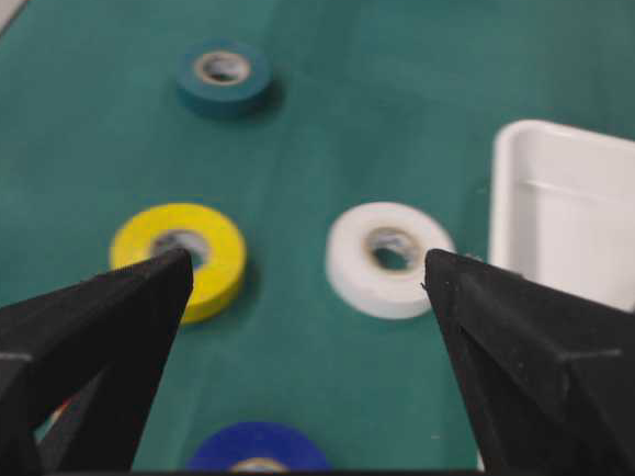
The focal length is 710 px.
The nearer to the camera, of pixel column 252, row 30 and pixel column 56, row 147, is pixel column 56, row 147.
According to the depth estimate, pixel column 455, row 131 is 53 centimetres from the camera.
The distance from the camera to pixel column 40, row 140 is 48 centimetres.
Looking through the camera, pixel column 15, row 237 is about 43 centimetres away.
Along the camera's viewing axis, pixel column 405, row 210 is 45 centimetres out.
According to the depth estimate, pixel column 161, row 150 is 48 centimetres from the camera.
